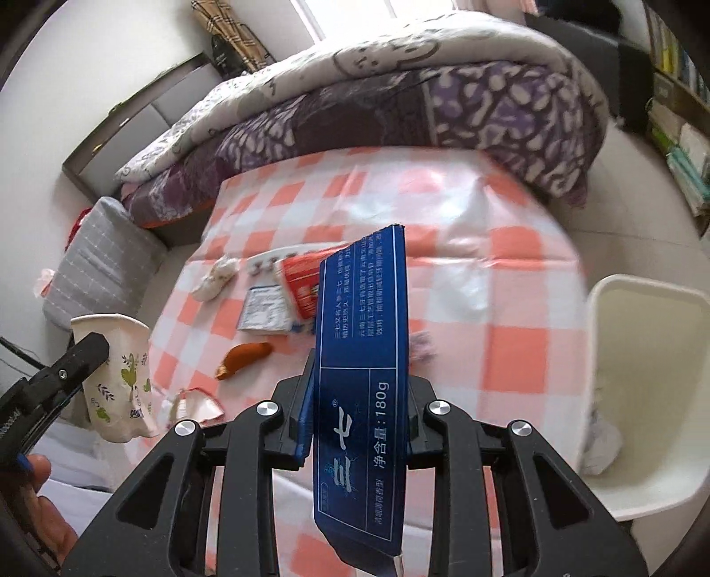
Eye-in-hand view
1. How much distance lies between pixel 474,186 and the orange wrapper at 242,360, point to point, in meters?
0.347 meters
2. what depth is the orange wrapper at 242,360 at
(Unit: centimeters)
28.4 centimeters
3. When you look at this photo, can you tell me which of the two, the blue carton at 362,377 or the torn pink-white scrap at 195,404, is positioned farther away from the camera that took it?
The torn pink-white scrap
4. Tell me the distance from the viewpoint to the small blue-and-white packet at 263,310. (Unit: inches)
11.8 inches
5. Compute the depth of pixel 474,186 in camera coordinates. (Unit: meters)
0.301 meters
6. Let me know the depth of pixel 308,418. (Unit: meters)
0.081 meters
